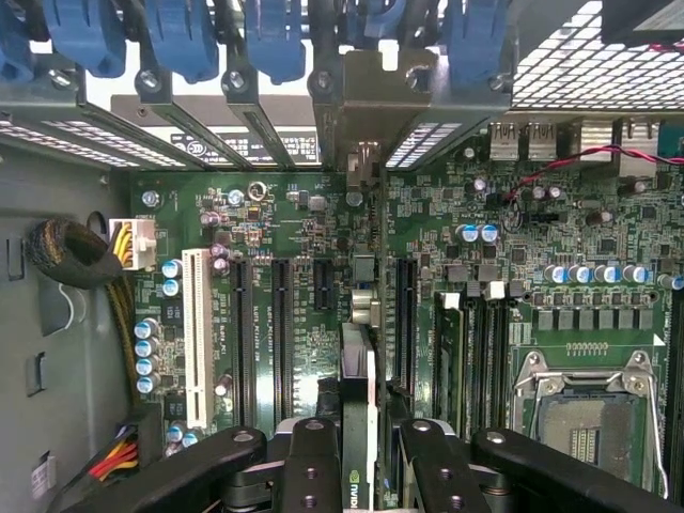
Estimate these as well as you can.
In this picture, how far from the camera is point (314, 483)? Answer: 3.1 inches
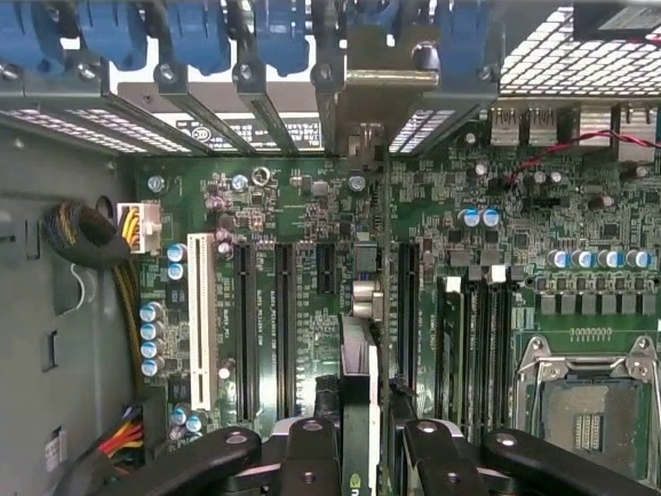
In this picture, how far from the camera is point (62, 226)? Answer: 6.5 inches
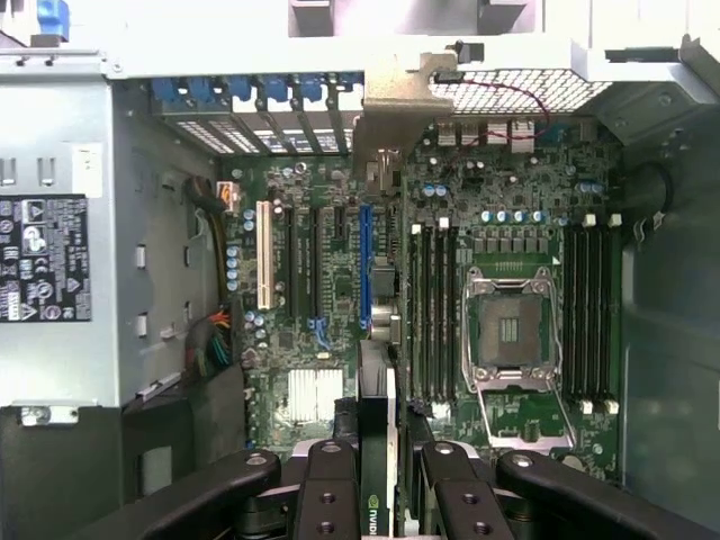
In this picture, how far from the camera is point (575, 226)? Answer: 13.7 inches
